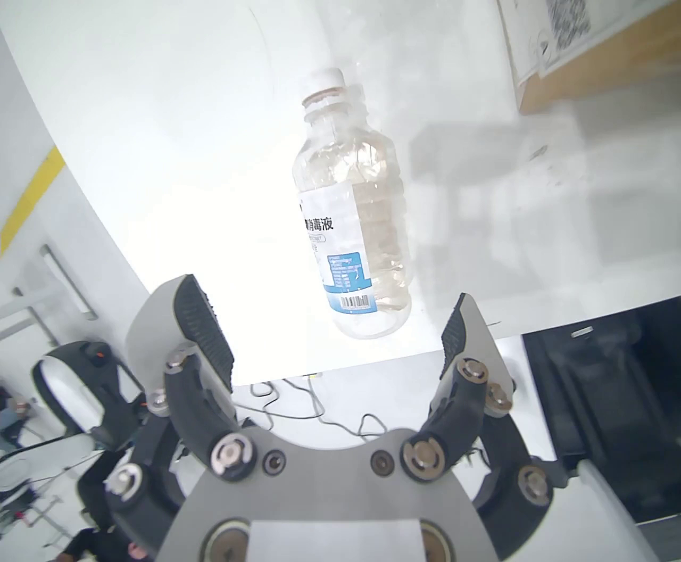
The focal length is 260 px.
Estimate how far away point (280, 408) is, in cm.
129.8
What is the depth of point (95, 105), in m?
0.246
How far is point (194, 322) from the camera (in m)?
0.102
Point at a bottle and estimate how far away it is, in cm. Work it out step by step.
Location: (354, 213)
Edge pixels: (321, 71), (385, 335)
Size in the image = √((385 − 321)² + (335 − 71)²) = 272 px
True size ≈ 17.8 cm
Depth = focal length × true size ÷ size in the image = 260 × 17.8 ÷ 272 = 17.0 cm
